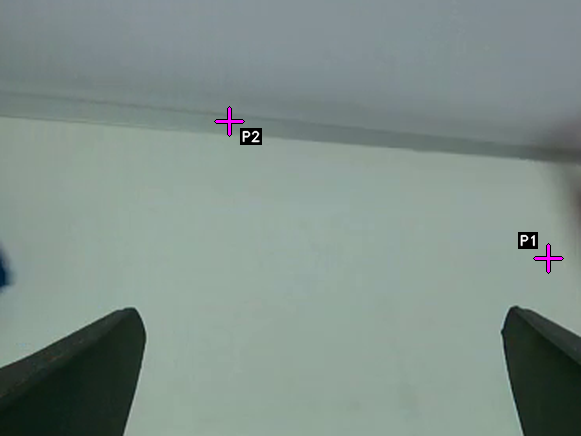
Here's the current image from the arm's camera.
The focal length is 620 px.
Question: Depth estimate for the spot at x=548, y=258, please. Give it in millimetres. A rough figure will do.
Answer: 703 mm

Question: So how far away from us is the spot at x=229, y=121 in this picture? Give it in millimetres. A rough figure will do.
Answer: 600 mm

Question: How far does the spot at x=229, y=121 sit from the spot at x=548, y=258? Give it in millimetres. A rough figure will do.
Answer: 396 mm

